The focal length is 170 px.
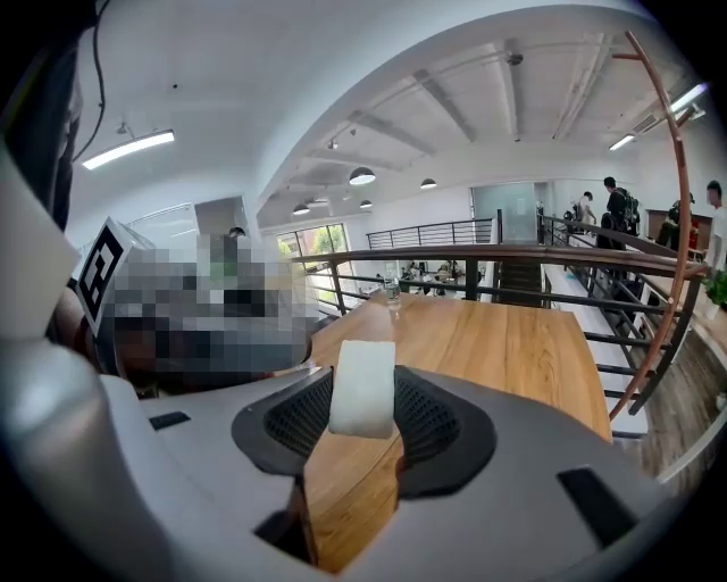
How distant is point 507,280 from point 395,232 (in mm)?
4238

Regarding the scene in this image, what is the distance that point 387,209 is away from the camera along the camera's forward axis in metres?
6.485

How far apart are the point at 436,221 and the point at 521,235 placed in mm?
2819

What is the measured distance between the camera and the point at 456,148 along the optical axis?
4.046 m

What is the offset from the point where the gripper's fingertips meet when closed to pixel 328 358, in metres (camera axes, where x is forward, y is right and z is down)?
(0.470, -0.119, 0.204)

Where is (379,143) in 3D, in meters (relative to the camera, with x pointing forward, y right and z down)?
(3.543, 0.385, -3.541)

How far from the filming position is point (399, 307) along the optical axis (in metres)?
0.802

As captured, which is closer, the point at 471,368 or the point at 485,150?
the point at 471,368

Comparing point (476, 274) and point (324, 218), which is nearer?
point (476, 274)

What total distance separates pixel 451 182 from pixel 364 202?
3.241 meters

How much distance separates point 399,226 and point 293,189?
13.260 feet

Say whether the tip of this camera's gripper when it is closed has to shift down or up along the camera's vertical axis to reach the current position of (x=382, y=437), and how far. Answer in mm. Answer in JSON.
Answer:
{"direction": "down", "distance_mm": 31}

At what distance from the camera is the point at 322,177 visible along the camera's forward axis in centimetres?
483.3

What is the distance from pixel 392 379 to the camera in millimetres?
90

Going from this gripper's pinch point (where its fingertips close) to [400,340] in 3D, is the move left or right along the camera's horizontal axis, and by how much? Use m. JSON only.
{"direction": "right", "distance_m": 0.136}

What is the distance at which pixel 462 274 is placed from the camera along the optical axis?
549.0 centimetres

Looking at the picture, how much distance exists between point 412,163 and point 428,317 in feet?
20.491

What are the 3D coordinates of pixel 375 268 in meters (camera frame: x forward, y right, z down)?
(5.577, 0.359, -0.573)

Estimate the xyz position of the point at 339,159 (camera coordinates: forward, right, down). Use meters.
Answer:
(3.704, -0.634, -3.163)

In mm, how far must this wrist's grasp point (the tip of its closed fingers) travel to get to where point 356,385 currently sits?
21

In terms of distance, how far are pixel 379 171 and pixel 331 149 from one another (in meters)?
2.857

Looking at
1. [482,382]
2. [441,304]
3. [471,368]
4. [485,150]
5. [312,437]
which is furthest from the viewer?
[485,150]

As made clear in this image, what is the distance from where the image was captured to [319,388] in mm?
83

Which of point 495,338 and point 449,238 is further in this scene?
point 449,238

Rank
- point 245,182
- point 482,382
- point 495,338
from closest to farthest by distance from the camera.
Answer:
point 482,382 → point 495,338 → point 245,182

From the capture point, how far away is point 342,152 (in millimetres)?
3702

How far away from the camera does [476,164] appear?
3933 mm
